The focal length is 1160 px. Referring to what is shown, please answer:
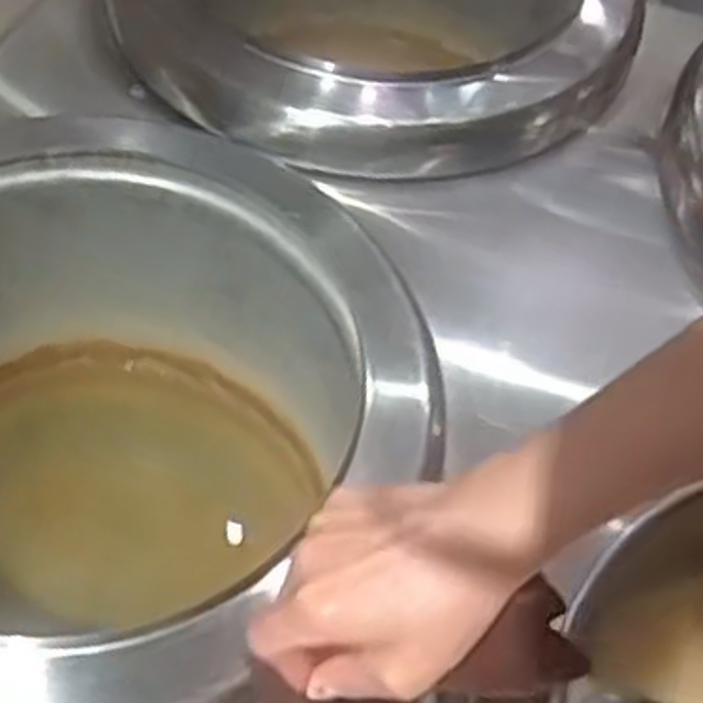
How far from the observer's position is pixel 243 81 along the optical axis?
0.677 metres

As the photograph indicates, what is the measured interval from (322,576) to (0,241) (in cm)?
32.7

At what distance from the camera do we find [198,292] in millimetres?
696

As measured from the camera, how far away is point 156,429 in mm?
769

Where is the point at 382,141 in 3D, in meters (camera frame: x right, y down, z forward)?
(0.018, -0.124, 0.683)

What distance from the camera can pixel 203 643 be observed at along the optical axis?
48.4cm

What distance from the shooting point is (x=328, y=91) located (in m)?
0.671

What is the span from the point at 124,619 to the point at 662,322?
1.226ft

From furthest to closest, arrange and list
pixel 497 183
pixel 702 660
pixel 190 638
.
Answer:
pixel 497 183, pixel 702 660, pixel 190 638

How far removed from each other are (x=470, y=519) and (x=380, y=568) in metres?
0.037

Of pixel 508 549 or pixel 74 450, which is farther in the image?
pixel 74 450

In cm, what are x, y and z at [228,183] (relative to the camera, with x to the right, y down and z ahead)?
(-6.9, -9.4, 64.3)

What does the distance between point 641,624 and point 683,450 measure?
0.254m

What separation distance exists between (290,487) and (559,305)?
0.200 metres

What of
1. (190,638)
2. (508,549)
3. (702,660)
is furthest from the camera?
(702,660)

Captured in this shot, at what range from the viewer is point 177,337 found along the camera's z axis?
0.737 metres

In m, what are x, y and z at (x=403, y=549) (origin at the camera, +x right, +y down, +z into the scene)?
(0.018, 0.072, 0.434)

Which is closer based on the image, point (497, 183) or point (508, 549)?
point (508, 549)

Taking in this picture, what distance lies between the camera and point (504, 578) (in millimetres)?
423

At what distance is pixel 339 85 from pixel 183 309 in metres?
0.167

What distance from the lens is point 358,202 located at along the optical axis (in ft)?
2.289

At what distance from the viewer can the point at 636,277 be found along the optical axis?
2.394ft
